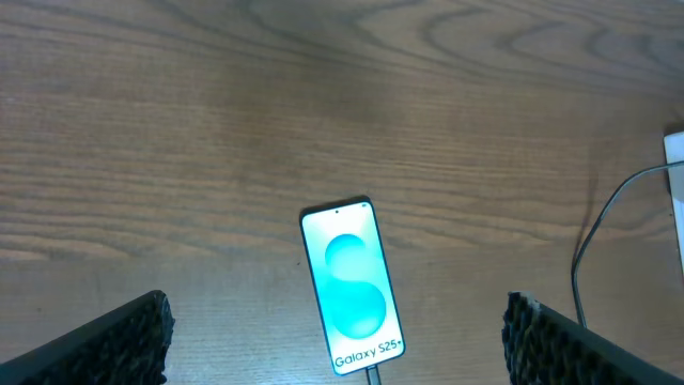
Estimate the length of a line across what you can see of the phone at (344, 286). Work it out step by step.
Physical span ≈ 7.2 cm
Endpoints: (316, 293), (388, 276)
Span in pixels = √((388 - 316)² + (293 - 276)²) = 74 px
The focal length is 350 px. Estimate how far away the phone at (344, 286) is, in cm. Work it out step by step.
Distance = focal length · physical span / span in pixels = 350 · 7.2 / 74 = 34.1 cm
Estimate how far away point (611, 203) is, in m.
0.434
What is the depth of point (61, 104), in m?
0.302
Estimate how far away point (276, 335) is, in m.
0.322
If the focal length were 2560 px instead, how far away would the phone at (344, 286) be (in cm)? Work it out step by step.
Distance = focal length · physical span / span in pixels = 2560 · 7.2 / 74 = 249.1 cm
